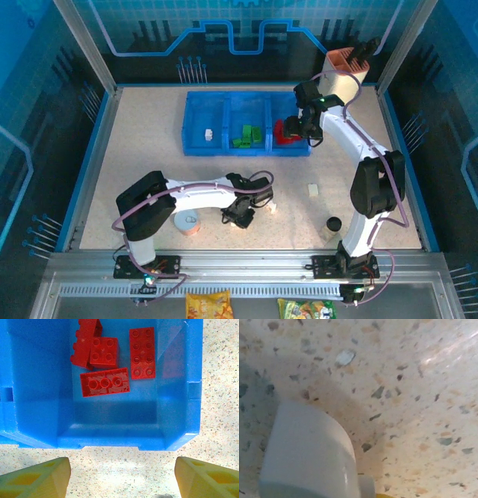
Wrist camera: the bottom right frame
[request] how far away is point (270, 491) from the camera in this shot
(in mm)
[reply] Approximately 53 mm.
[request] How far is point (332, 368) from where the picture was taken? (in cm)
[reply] Approximately 8.1 cm.
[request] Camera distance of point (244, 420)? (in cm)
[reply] Approximately 8.7 cm.
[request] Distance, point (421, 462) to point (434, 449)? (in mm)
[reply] Approximately 6 mm.
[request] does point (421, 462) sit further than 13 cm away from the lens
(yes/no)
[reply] No.
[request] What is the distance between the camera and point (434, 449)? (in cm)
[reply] Approximately 9.4 cm.
